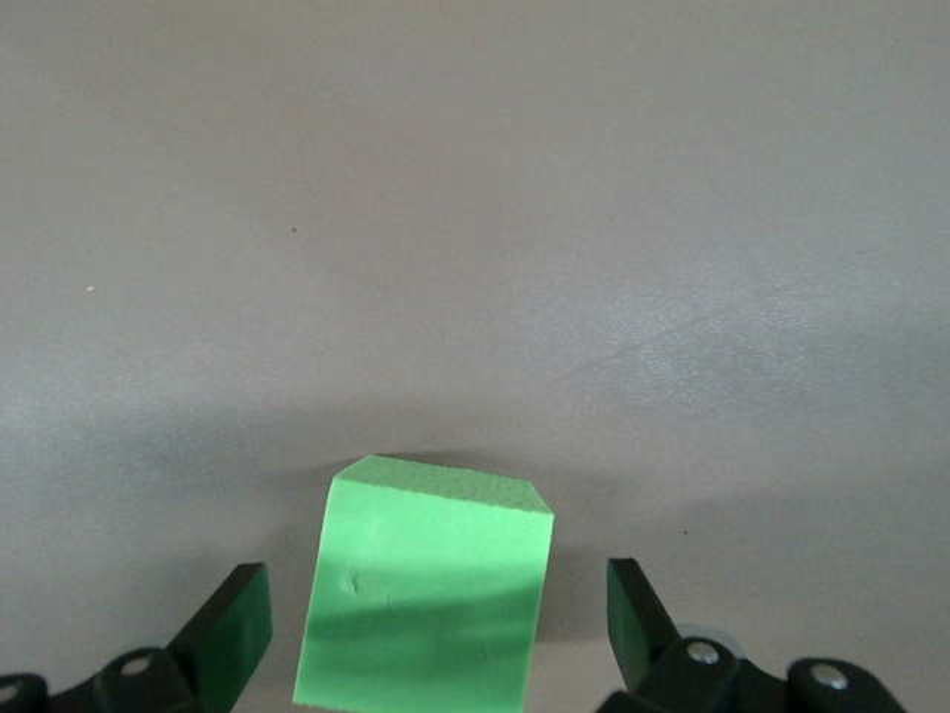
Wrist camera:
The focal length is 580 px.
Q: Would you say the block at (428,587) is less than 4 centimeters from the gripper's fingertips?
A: Yes.
